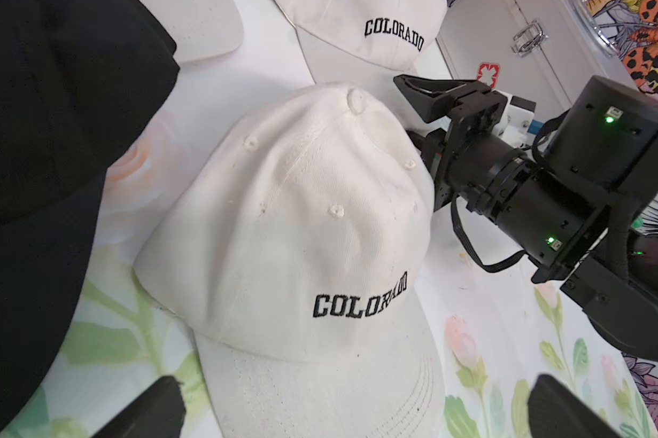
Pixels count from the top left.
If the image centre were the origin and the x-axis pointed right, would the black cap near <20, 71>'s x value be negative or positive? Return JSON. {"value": "negative"}
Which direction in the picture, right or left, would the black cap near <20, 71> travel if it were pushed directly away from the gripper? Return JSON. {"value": "left"}
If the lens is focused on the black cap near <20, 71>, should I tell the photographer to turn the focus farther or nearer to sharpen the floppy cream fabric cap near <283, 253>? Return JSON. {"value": "farther"}
